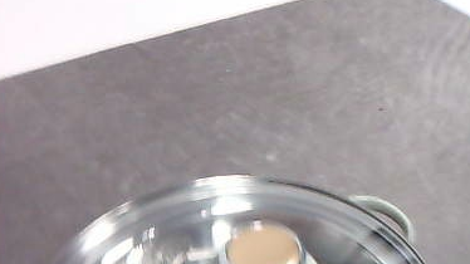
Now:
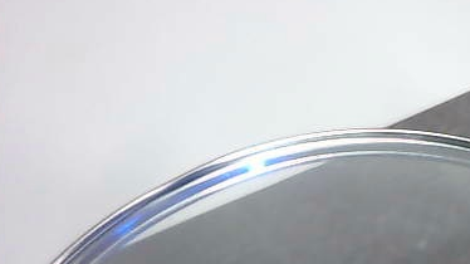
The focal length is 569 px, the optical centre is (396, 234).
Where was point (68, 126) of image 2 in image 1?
out of view
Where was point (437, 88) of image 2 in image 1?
out of view
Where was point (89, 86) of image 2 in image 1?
out of view
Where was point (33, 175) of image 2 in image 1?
out of view
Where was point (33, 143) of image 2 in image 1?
out of view
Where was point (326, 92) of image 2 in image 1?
out of view
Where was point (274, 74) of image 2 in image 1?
out of view
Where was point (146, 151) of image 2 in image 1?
out of view
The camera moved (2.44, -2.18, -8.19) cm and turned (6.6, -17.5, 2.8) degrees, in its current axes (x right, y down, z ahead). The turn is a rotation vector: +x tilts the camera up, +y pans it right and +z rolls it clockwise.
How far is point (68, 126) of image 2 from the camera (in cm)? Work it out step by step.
In image 1: out of view, so can't triangulate
Depth ≈ 67.7 cm
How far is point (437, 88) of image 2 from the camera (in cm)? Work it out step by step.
In image 1: out of view, so can't triangulate
Depth ≈ 103.6 cm
